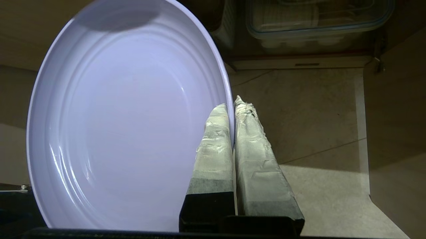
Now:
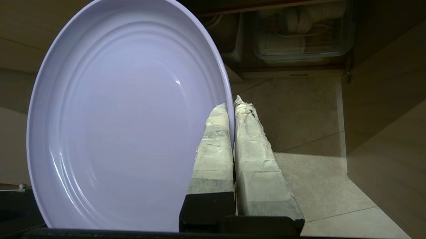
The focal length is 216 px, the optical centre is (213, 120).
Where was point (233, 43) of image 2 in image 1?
[218, 17]
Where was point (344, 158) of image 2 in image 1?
[365, 174]
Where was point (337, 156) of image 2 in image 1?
[355, 171]
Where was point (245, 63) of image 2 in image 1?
[238, 50]
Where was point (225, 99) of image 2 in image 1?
moved
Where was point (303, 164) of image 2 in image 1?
[310, 180]
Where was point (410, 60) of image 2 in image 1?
out of view
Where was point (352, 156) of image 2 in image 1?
[381, 174]
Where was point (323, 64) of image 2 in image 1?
[340, 50]
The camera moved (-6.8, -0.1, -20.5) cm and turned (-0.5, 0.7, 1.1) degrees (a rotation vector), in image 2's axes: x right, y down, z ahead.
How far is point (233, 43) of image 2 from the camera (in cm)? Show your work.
In image 1: (218, 17)
Lens distortion: small
With the camera's turn undone = (218, 17) rotated by (0.5, -0.7, -1.1) degrees = (213, 15)
Disparity in y = 15 - 43 = -28 px
Pixels from centre = 15 - 120 = -105 px
Depth = (focal length * move down - pixels from centre * move ahead) / disparity = (216 * (-0.1) - (-105) * (-20.5)) / (-28) = (-21.6 - 2152.5) / (-28) = -2174.1 / (-28) = 77.6 cm
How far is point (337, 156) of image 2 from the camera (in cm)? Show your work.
In image 1: (355, 171)
Lens distortion: small
With the camera's turn undone = (355, 171) rotated by (0.5, -0.7, -1.1) degrees = (352, 166)
Disparity in x = 352 - 337 = 15 px
Pixels from centre = 352 - 213 = 139 px
Depth = (focal length * move right - pixels from centre * move ahead) / disparity = (216 * (-6.8) - 139 * (-20.5)) / 15 = (-1468.8 - (-2849.5)) / 15 = 1380.7 / 15 = 92.0 cm
